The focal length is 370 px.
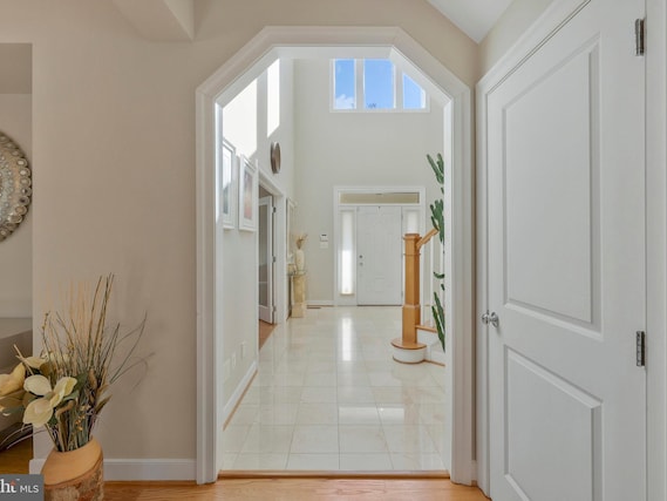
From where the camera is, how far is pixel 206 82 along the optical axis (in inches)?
70.3

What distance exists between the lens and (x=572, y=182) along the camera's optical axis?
1.15 metres

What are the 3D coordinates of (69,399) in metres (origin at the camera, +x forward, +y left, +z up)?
(1.46, 1.04, -0.59)

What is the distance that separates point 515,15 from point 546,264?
1039 mm

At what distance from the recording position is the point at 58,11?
1792 millimetres

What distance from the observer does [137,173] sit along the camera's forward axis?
1.82 m

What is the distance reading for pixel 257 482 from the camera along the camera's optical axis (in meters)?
1.83

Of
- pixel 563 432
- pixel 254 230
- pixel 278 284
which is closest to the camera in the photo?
pixel 563 432

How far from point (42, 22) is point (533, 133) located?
2292 mm

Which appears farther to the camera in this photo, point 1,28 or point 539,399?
point 1,28

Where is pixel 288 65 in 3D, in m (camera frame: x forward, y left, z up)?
(6.48, 0.78, 3.26)

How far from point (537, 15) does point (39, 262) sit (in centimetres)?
243

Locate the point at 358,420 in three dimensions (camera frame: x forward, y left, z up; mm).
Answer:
(2455, -165, -1138)

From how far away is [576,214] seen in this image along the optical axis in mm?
1140

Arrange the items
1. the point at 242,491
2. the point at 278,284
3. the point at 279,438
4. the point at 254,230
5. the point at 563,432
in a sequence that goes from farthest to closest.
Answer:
the point at 278,284 → the point at 254,230 → the point at 279,438 → the point at 242,491 → the point at 563,432

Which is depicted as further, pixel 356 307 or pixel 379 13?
pixel 356 307

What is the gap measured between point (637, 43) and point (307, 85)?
697 cm

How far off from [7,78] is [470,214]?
263cm

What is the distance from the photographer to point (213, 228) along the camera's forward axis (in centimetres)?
181

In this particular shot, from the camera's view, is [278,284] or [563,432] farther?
[278,284]

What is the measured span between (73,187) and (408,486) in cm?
221

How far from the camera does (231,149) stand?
2.73 meters

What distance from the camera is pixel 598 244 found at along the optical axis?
106cm
